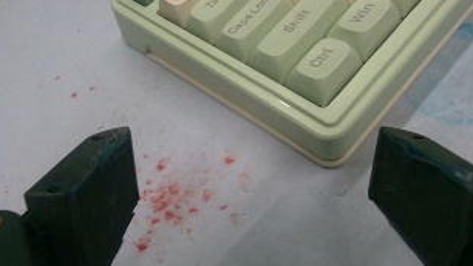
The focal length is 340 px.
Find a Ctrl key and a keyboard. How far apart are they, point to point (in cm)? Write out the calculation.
Ctrl key: at (326, 68), depth ≈ 11.3 cm
Keyboard: at (308, 54), depth ≈ 11.8 cm
Offset across the image ≈ 0.8 cm
Depth offset = 11.8 − 11.3 = 0.5 cm
Total distance = √(offset across the image² + depth offset²) = √(0.8² + 0.5²) = 0.9 cm
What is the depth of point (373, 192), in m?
0.106
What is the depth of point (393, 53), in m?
0.117
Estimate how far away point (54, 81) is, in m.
0.204
